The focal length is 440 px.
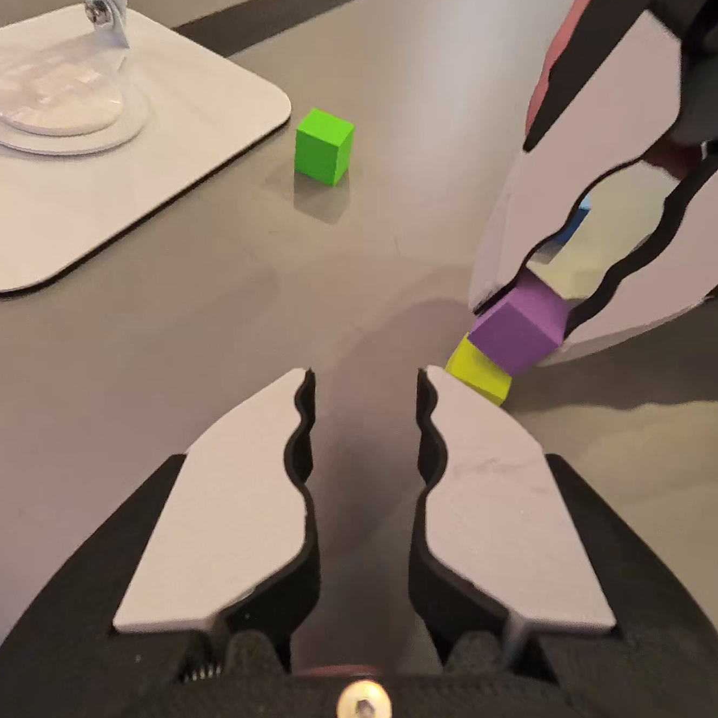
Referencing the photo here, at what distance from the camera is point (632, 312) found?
0.149 meters

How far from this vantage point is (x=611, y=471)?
0.636 ft

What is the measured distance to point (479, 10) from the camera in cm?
46.7

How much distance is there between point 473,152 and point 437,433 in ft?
0.931

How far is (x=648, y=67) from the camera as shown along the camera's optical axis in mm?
128

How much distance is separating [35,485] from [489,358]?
177 mm

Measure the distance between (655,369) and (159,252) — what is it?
0.870 ft

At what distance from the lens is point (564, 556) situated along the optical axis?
67 mm

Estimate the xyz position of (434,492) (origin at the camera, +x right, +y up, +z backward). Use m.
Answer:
(0.015, -0.026, -0.080)

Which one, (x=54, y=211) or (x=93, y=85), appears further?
(x=93, y=85)

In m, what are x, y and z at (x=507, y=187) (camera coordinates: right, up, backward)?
(0.050, 0.055, -0.151)

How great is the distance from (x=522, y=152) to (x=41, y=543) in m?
0.201

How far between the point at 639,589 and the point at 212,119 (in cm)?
31.0

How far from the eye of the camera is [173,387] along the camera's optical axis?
0.181m

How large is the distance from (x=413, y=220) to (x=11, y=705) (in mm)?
262

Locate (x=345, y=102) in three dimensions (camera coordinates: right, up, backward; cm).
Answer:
(-0.9, 17.5, -32.7)

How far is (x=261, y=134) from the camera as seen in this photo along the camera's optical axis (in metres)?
0.281

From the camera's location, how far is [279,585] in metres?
0.064

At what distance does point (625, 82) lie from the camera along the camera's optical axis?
131 millimetres
